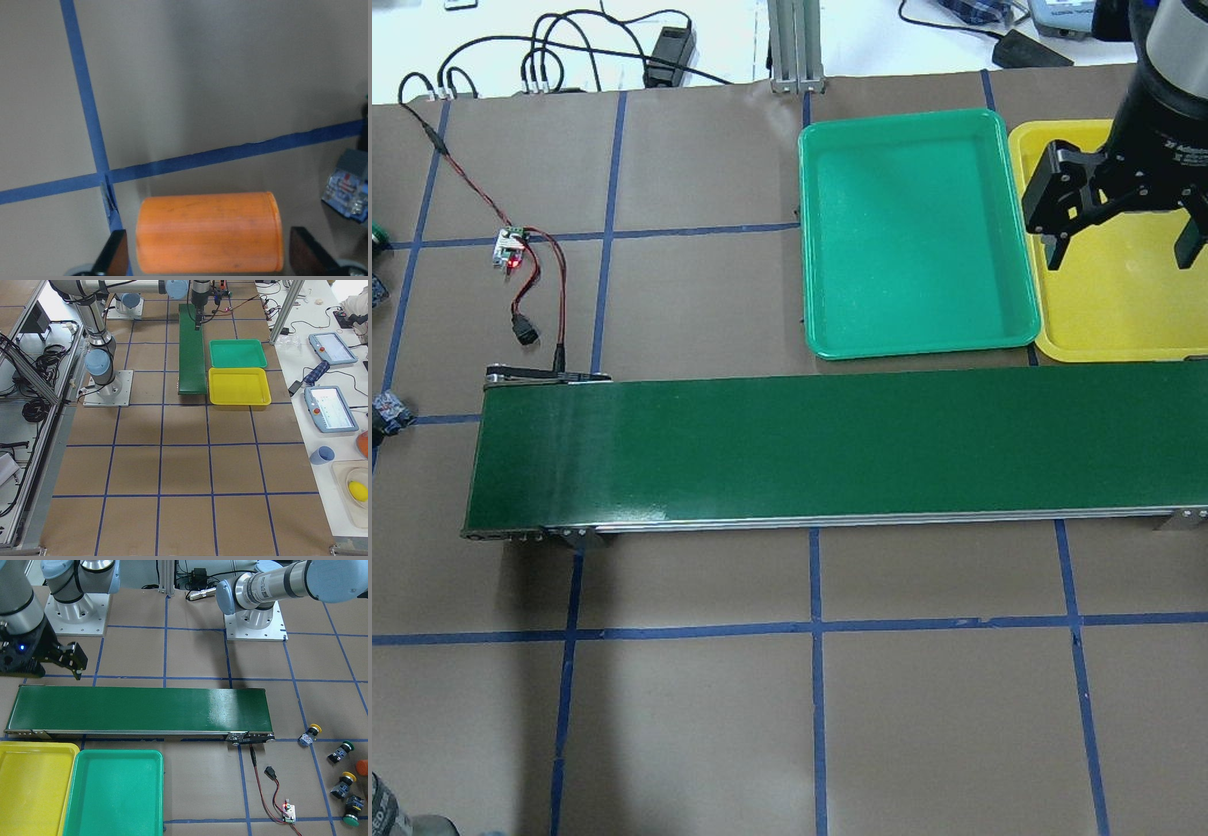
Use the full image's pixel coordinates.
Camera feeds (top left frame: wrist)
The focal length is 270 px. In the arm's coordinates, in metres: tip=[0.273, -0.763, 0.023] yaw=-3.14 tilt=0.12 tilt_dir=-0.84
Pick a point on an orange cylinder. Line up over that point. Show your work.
Orange cylinder: at (230, 218)
Spot straight below the gripper: (206, 234)
Gap right in the picture ≈ 0.013 m
Gap up in the picture ≈ 0.013 m
Picture right, in the arm's axes = (cos(yaw), sin(yaw)) = (cos(-3.14), sin(-3.14)) = (-1.000, -0.002)
Picture up, in the arm's axes = (-sin(yaw), cos(yaw)) = (0.002, -1.000)
Move = gap right × picture right + gap up × picture up = 0.013 × (-1.000, -0.002) + 0.013 × (0.002, -1.000) = (-0.013, -0.013) m
Goal = tip + move = (0.273, -0.763) + (-0.013, -0.013) = (0.260, -0.776) m
Length of the move = √((-0.013)² + (-0.013)²) = 0.018 m
Lined up before moving (within 0.02 m)? 0.018 < 0.02, so yes
